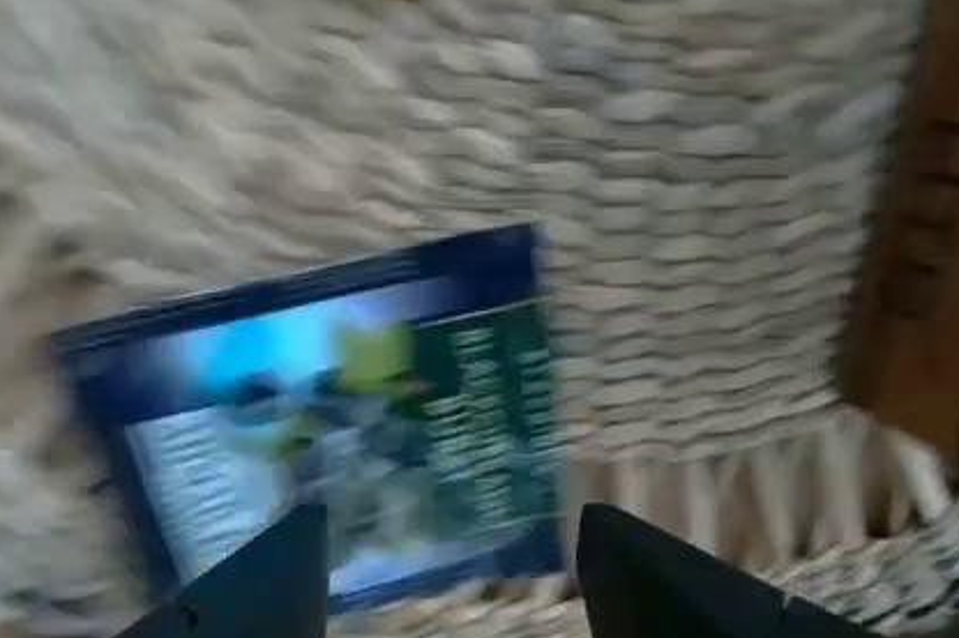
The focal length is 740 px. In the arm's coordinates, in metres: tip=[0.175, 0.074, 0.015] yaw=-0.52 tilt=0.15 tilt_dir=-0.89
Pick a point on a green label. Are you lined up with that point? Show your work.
Green label: at (340, 427)
Spot straight below the gripper: (434, 453)
Offset right in the image ≈ -0.017 m
Offset up in the image ≈ 0.007 m
Image right, in the arm's axes = (cos(yaw), sin(yaw)) = (cos(-0.52), sin(-0.52)) = (0.868, -0.497)
Image up, in the arm's axes = (-sin(yaw), cos(yaw)) = (0.497, 0.868)
Move = offset right × image right + offset up × image up = -0.017 × (0.868, -0.497) + 0.007 × (0.497, 0.868) = (-0.011, 0.015) m
New position = tip + move = (0.175, 0.074) + (-0.011, 0.015) = (0.164, 0.089) m
Distance to move = √((-0.011)² + 0.015²) = 0.019 m
Lined up (within 0.02 m)? 0.019 < 0.02, so yes
